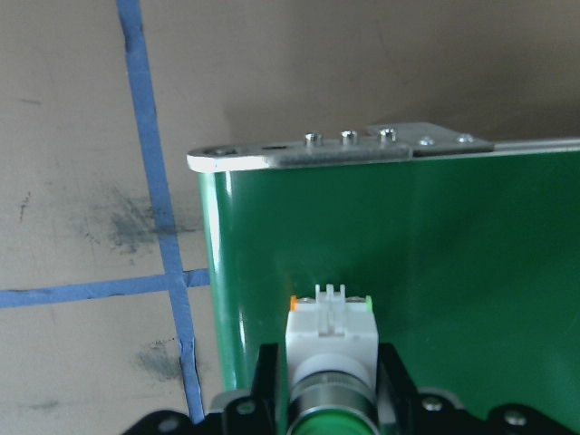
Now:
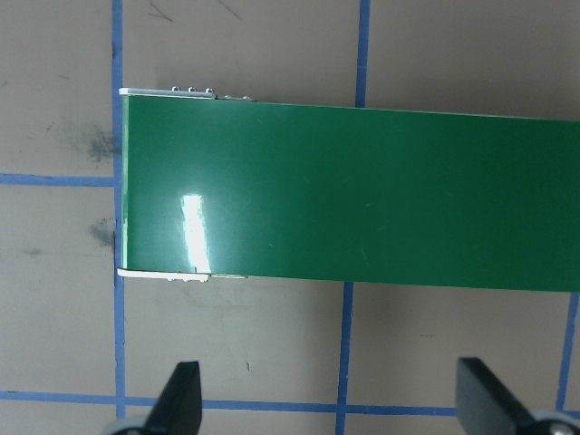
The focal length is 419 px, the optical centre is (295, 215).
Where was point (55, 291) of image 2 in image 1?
out of view
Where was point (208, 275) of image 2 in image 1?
out of view
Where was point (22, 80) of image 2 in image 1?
out of view
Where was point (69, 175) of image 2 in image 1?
[82, 281]
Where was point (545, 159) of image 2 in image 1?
out of view
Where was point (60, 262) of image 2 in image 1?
[96, 412]
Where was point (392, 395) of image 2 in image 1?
out of view
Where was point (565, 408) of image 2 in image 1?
out of view
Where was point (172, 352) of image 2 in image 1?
out of view
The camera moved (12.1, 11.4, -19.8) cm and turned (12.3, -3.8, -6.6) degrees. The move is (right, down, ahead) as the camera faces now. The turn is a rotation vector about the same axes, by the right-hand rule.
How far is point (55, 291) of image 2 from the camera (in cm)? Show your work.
Same point in image 1: out of view, so can't triangulate
Estimated depth ≈ 44.1 cm
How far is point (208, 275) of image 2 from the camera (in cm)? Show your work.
Same point in image 1: out of view, so can't triangulate
Estimated depth ≈ 36.7 cm
